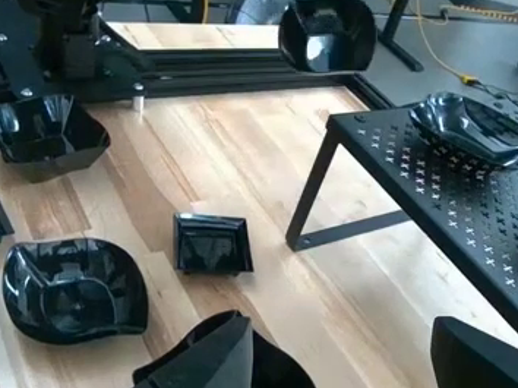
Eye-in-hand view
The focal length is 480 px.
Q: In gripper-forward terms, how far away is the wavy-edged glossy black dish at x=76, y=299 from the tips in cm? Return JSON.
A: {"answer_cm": 20.3}
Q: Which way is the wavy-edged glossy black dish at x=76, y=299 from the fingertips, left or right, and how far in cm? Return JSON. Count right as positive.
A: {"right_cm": -17.1}
